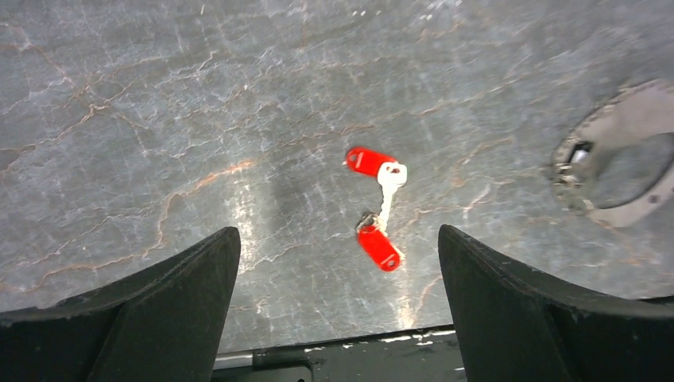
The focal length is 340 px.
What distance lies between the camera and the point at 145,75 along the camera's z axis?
0.281m

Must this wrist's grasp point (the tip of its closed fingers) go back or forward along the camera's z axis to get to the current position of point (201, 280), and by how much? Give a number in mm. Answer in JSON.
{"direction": "back", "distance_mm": 41}

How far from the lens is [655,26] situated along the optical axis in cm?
33.8

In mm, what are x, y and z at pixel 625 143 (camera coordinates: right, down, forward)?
(282, -48, 340)

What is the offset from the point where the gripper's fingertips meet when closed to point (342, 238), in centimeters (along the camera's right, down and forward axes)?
(0.2, 2.3, 16.0)

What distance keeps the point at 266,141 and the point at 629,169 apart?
357 mm

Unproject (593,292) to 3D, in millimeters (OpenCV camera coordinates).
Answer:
(59, 24, 80)

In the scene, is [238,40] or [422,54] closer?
[238,40]

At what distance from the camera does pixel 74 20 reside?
27.3 cm

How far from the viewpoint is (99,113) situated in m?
0.278

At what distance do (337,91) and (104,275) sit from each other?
0.826 ft

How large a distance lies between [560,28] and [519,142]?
117 millimetres

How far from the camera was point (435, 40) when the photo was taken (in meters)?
0.310

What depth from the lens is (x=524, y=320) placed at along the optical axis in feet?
0.261

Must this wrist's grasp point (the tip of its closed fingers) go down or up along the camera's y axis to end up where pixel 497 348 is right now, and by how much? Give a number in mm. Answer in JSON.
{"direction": "down", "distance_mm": 24}

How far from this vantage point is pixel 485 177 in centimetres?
32.3

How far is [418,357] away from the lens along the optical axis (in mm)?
322

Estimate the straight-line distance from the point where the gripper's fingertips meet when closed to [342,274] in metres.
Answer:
0.170

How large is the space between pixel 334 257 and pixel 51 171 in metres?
0.243

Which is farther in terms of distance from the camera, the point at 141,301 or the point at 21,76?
the point at 21,76

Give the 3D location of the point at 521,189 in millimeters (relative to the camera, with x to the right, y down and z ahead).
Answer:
(172, -3, 328)

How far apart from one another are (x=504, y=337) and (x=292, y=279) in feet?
0.775

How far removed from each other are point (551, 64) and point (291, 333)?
1.149 ft

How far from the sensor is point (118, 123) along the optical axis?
11.05 inches

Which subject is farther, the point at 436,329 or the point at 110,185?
the point at 436,329
